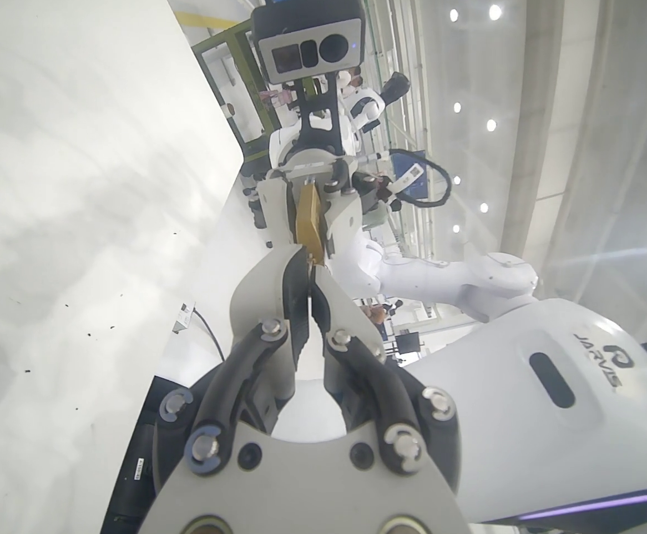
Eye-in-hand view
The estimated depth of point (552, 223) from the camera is 4160 mm.
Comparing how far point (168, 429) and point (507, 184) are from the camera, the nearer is point (168, 429).
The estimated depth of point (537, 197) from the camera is 3898 mm.
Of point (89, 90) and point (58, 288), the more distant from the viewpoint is point (89, 90).
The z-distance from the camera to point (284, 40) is 148 mm.
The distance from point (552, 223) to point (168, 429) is 5568 mm.
